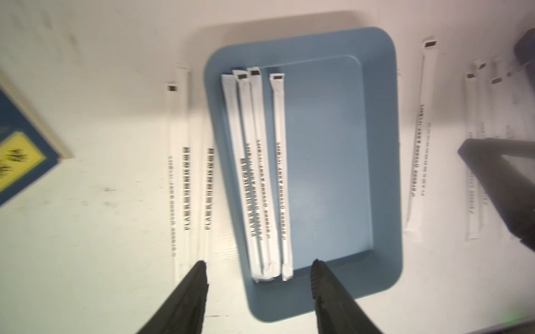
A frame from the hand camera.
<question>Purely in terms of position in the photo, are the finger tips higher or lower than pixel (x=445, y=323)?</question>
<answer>higher</answer>
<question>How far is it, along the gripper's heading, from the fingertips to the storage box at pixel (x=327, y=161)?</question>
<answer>14.4 cm</answer>
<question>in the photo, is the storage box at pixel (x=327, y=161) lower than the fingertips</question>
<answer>no</answer>
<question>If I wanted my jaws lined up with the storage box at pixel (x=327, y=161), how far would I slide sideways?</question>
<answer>7.6 cm to the right</answer>
